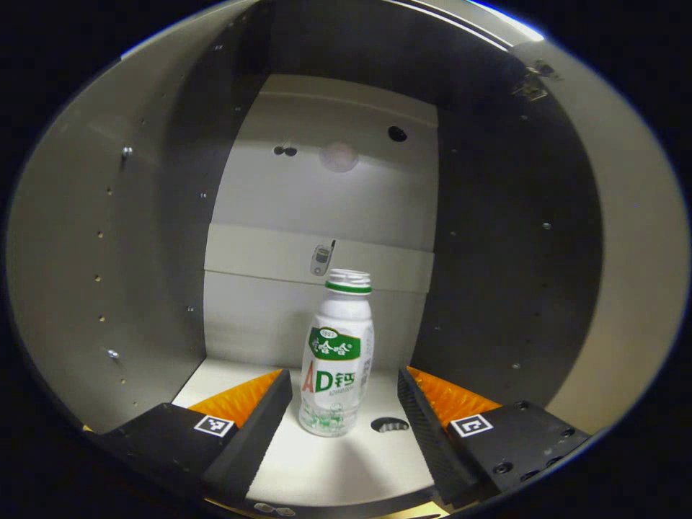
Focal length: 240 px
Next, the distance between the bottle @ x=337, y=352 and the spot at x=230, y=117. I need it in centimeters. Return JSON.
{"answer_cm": 36.9}
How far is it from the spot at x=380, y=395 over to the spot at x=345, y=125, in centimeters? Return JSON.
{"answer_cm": 50.1}
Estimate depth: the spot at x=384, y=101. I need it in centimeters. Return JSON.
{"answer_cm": 35.7}
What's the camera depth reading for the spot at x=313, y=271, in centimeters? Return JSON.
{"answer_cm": 32.7}
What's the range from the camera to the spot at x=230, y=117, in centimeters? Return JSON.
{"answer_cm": 24.6}
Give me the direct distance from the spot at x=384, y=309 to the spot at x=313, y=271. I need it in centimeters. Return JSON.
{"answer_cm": 13.3}
